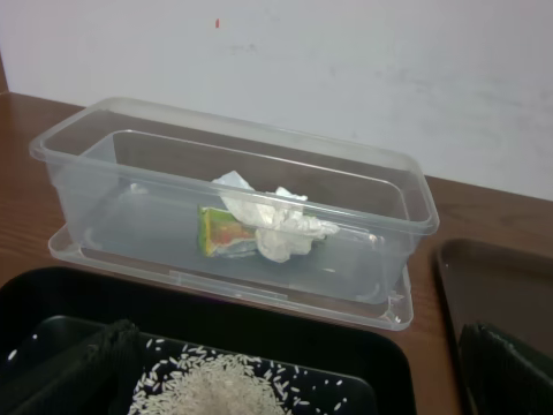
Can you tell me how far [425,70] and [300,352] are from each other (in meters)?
0.44

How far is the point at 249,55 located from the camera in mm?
563

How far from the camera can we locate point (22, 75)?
2.113 ft

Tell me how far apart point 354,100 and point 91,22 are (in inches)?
16.34

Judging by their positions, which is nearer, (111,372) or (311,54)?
(111,372)

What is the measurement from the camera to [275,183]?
1.347 ft

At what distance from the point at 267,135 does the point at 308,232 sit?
0.442ft

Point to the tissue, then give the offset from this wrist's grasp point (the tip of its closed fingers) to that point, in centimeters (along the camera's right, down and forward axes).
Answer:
[270, 219], offset (-1.0, -2.4, 20.1)

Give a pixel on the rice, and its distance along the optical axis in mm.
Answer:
(218, 387), 252 mm

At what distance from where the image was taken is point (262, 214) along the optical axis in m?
0.29

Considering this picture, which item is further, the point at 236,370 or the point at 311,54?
the point at 311,54

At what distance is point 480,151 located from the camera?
1.875 feet

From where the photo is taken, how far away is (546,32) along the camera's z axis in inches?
18.78

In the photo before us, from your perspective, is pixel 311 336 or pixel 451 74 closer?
pixel 311 336

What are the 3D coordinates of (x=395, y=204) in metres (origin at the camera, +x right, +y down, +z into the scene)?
(0.122, -0.003, 0.375)

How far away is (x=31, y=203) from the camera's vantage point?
0.41 meters

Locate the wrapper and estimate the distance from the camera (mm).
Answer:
[224, 229], 309 mm

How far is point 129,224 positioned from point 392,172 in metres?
0.25

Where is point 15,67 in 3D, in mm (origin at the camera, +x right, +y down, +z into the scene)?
(-428, -230, 639)

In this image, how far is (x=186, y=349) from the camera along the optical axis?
10.90 inches
